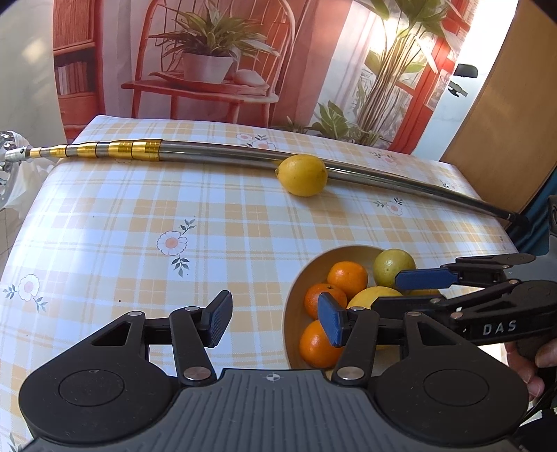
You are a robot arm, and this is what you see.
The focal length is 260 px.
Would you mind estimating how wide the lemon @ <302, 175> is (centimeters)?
About 6.5 cm across.
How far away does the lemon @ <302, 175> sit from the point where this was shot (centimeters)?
That's 30.4 cm.
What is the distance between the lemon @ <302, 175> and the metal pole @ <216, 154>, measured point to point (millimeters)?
Roughly 119 mm.
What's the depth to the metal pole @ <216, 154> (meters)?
0.328 m from the camera.
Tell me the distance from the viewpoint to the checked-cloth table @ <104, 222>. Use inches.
It's about 9.6 in away.
